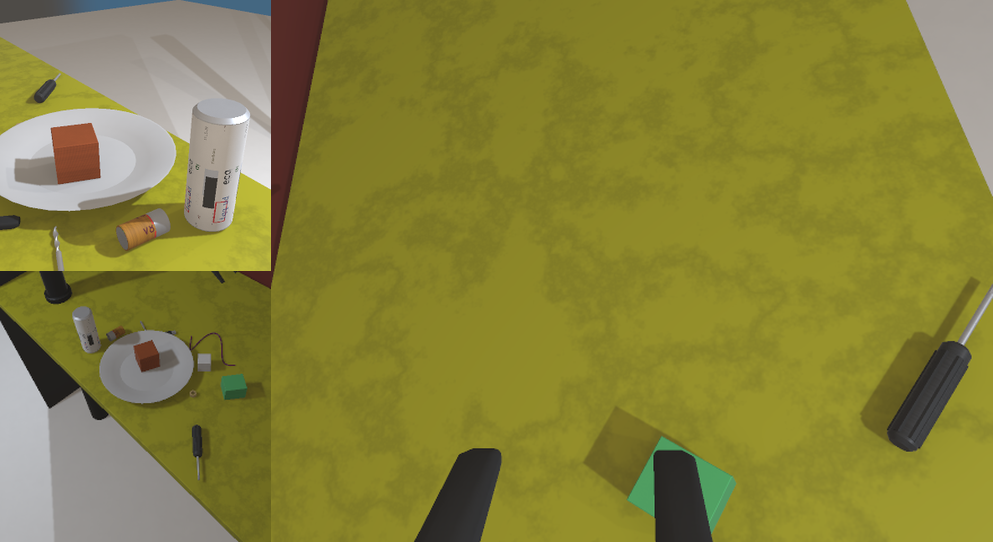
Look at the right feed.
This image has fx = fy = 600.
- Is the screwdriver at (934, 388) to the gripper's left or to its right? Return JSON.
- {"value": "right"}
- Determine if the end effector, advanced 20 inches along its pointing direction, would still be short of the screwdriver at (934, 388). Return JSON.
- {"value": false}
